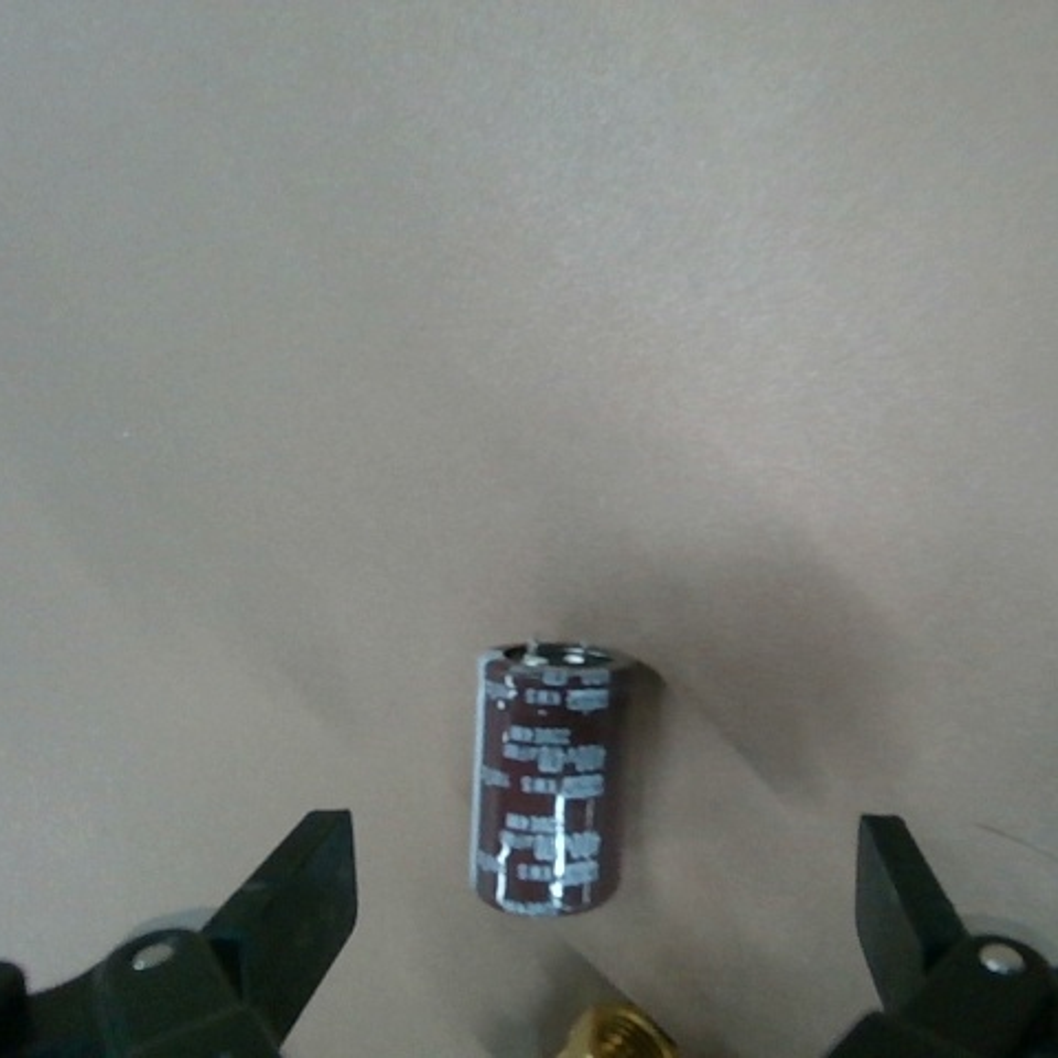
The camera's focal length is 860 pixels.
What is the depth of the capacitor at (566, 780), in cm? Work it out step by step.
Actual size ≈ 2.7 cm
Edge pixels: (474, 775), (617, 783)
Size in the image = √((617 − 474)² + (783 − 775)²) = 143 px
Distance from the camera = focal length × actual size ÷ size in the image = 860 × 2.7 ÷ 143 = 16.2 cm
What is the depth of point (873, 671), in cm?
16.8
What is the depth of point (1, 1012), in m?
0.096
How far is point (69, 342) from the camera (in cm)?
20.3
